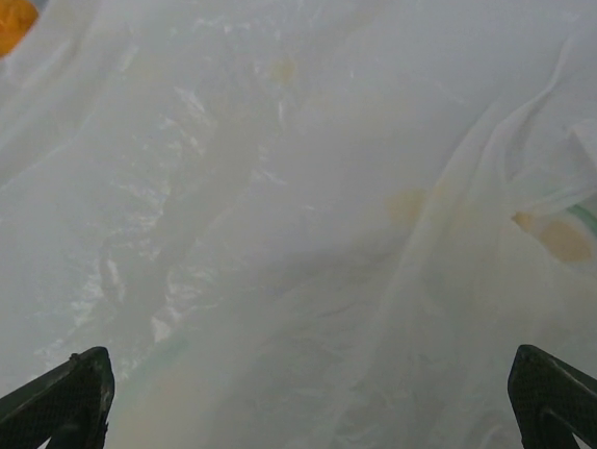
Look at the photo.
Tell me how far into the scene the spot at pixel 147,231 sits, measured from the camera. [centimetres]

Somewhere near 20.4 centimetres.

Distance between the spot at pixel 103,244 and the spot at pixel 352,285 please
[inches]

5.3 inches

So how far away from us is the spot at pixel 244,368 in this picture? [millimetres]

153 millimetres.

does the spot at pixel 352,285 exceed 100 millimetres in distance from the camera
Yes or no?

Yes.

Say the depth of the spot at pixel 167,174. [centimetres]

It's 22.1 centimetres away.

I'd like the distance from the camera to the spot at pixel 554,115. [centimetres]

16.1 centimetres from the camera.

